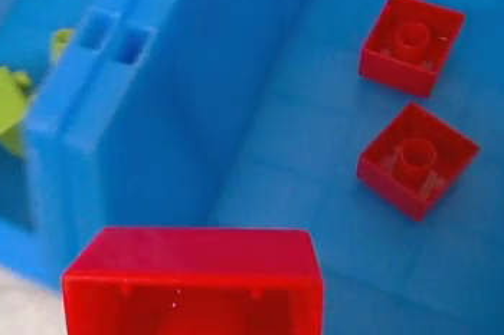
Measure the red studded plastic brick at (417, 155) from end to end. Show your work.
Real size ≈ 3.6 cm
Edge pixels: (383, 197), (444, 123)
Size in the image = √((444 - 383)² + (197 - 123)²) = 96 px
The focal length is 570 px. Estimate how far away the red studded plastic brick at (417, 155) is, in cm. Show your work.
Distance from the camera = focal length · real size / size in the image = 570 · 3.6 / 96 = 21.4 cm
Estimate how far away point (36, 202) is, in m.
0.163
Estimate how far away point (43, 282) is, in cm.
19.4
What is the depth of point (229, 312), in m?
0.065
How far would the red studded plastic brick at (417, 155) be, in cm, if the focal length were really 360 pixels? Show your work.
Distance from the camera = focal length · real size / size in the image = 360 · 3.6 / 96 = 13.5 cm
